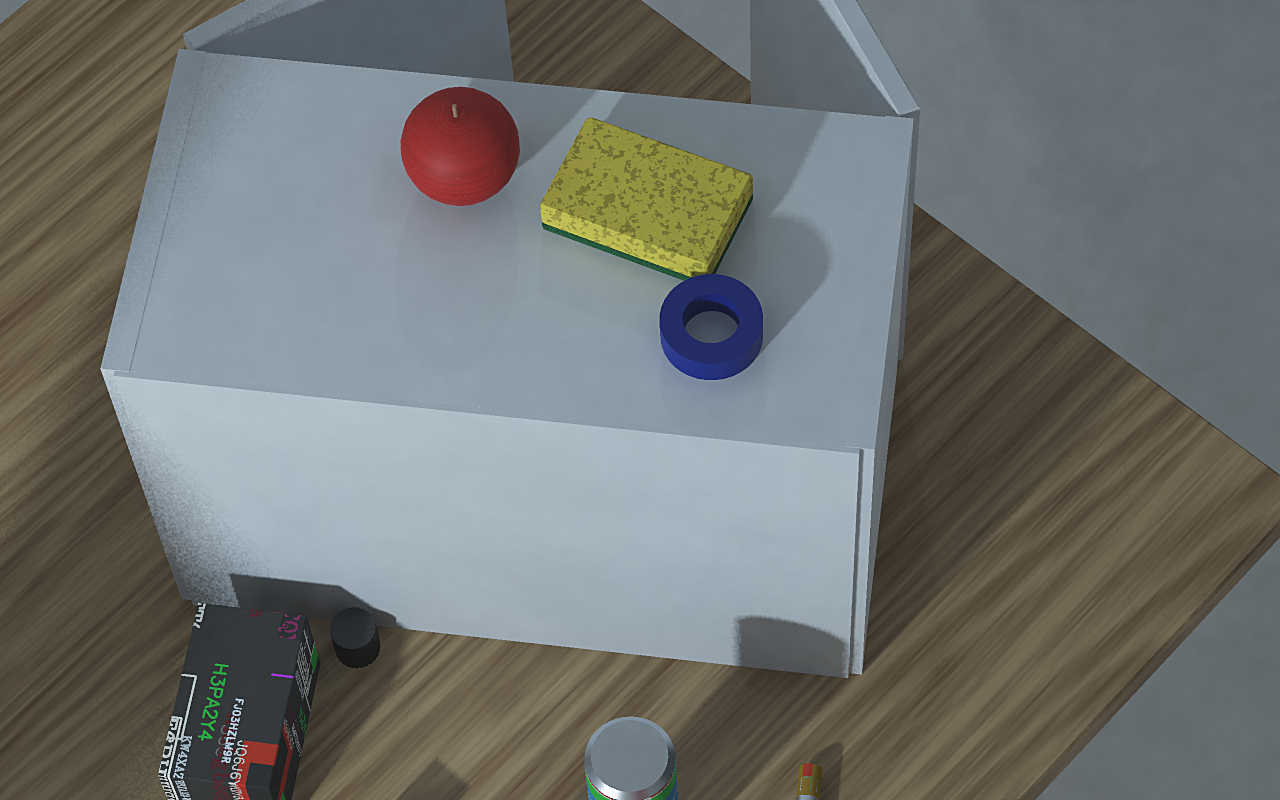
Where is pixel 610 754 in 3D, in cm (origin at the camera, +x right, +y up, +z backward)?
(-1.7, -20.6, -196.0)

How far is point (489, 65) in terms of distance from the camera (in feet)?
7.246

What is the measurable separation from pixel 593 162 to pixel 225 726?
16.41 inches

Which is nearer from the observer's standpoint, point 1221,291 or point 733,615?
point 733,615

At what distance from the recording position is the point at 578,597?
2075 mm

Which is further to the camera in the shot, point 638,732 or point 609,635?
point 609,635

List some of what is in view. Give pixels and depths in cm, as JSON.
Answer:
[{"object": "sponge", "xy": [646, 201], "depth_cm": 191.8}, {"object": "box", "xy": [240, 706], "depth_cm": 205.0}]

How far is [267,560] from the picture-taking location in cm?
209.0

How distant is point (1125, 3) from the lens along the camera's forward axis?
10.254ft

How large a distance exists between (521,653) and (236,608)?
186 mm

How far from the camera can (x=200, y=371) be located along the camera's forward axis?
1.903 meters

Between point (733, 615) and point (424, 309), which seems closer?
point (424, 309)

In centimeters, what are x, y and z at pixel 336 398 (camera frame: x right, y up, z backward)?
(-17.0, 0.1, -189.1)

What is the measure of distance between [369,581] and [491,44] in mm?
363

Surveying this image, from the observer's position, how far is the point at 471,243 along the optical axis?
1.938 meters

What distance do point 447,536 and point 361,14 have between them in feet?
1.079

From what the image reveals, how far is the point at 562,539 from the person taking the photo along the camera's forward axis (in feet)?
6.586

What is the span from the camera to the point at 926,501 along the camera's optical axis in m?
2.183
